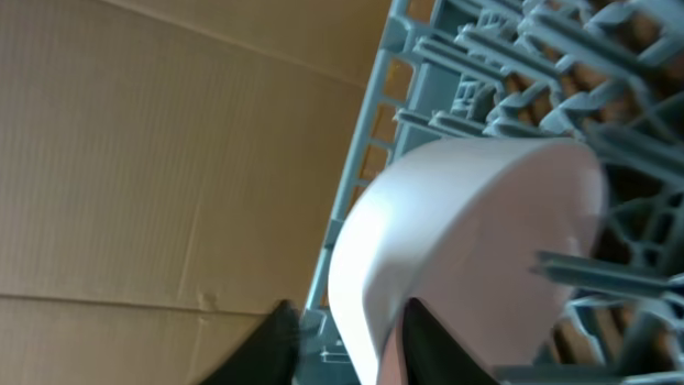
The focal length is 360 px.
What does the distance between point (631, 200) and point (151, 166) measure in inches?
19.24

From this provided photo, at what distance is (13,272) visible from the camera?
0.45m

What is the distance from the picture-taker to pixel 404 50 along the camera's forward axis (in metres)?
0.32

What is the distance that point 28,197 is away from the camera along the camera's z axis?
1.411 ft

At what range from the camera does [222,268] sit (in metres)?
0.53

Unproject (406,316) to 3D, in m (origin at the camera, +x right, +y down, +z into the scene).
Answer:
(0.015, 0.029, 0.084)

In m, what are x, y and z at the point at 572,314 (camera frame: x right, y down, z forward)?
(0.128, 0.068, 0.196)

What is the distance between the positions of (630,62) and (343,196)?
0.22m

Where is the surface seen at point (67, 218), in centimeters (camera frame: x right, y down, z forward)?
(-34.6, 3.3, 44.9)

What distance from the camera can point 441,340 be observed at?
0.224 feet

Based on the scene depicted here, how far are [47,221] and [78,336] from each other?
0.17 m

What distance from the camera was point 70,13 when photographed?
15.65 inches

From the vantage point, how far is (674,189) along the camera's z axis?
0.545ft

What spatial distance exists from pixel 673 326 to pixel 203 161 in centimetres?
47.7

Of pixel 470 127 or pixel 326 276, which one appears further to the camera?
pixel 326 276

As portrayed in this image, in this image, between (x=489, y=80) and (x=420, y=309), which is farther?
(x=489, y=80)

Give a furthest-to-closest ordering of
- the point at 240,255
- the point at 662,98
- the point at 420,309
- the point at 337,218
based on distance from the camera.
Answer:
the point at 240,255
the point at 337,218
the point at 662,98
the point at 420,309

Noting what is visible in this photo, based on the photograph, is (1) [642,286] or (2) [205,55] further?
(2) [205,55]

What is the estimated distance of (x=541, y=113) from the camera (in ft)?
0.82

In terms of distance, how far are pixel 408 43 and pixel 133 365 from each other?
1.879ft

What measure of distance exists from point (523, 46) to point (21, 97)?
20.36 inches

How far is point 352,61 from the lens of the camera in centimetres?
50.7

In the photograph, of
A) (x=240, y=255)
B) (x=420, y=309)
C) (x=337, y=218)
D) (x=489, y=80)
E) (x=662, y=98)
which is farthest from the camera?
(x=240, y=255)
